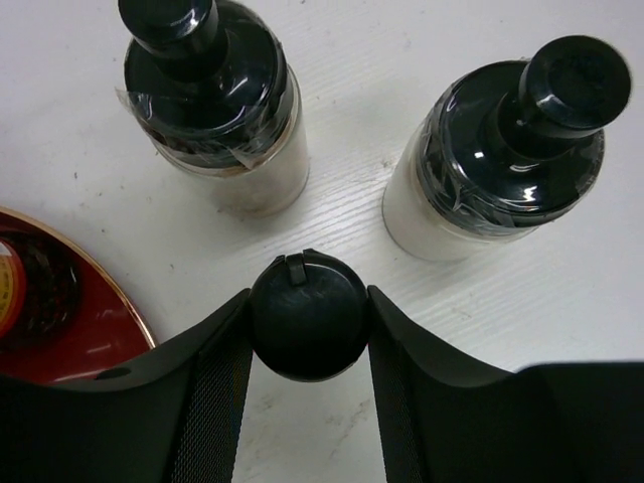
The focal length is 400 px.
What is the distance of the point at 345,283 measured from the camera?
0.128 metres

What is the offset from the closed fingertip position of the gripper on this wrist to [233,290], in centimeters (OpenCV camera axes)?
(-4.8, 0.7, 8.4)

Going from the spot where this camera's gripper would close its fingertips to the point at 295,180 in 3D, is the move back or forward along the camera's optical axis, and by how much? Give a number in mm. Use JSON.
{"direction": "forward", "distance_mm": 61}

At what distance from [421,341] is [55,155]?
0.257m

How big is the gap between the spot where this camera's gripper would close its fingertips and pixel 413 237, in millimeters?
74

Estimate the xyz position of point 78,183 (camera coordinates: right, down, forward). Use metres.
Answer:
(-0.152, -0.038, 0.243)

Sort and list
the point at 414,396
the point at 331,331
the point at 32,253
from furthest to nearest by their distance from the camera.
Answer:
the point at 32,253 → the point at 331,331 → the point at 414,396

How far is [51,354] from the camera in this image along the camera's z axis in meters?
0.228

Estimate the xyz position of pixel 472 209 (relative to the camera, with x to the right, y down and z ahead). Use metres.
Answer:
(0.048, -0.011, 0.129)

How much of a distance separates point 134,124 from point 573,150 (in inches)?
9.37

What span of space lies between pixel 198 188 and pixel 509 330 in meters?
0.203

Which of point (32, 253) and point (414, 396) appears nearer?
point (414, 396)

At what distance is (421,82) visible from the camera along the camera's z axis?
0.809ft

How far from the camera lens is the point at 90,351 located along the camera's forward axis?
228 millimetres

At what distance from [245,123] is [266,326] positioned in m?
0.068

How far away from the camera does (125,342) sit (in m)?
0.227

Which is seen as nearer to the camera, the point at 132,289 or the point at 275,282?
the point at 275,282

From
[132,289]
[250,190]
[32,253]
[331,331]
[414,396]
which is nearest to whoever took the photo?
[414,396]

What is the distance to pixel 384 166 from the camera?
0.241 meters

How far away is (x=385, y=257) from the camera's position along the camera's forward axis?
234mm

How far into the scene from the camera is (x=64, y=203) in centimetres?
24.2

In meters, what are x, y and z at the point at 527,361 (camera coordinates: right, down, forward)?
(0.118, 0.067, 0.226)

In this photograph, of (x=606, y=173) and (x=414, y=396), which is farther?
(x=606, y=173)

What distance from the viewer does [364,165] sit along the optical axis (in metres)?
0.241

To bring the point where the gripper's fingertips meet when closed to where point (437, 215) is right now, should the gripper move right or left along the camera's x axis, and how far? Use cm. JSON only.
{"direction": "right", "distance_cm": 4.8}

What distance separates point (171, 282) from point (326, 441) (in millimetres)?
128

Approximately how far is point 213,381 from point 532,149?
106 millimetres
